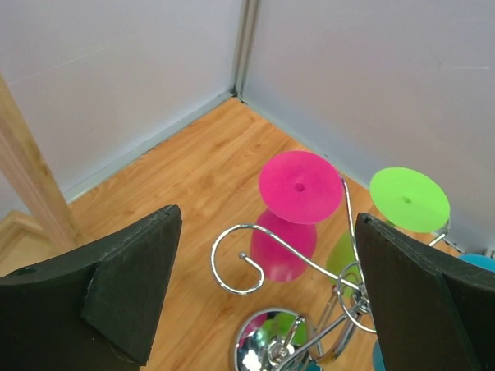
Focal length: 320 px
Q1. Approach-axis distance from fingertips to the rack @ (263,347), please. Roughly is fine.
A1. 0.03 m forward.

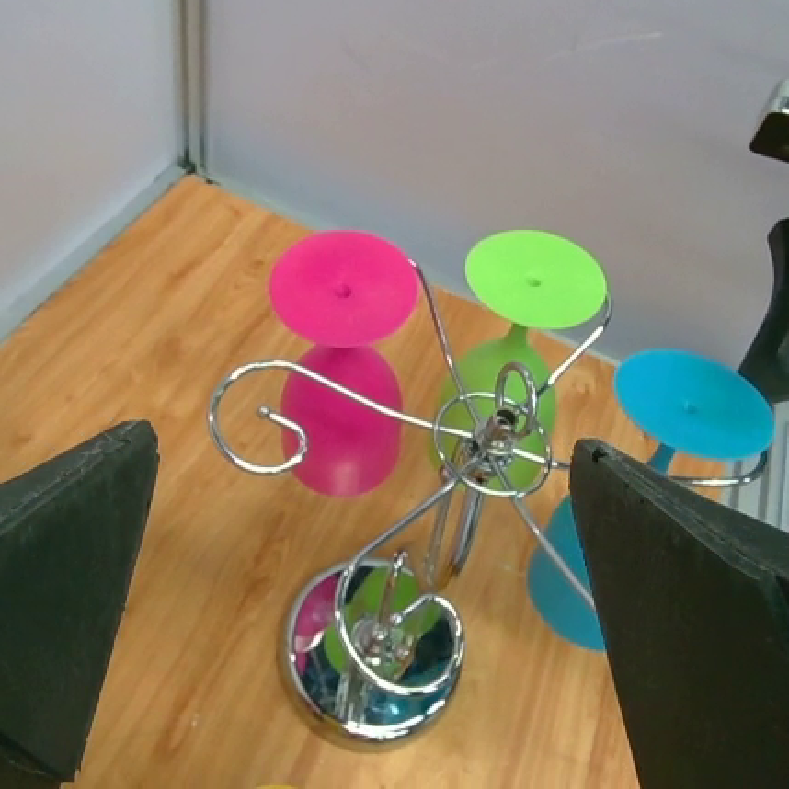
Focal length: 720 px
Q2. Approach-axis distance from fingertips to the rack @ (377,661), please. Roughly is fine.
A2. 0.09 m forward.

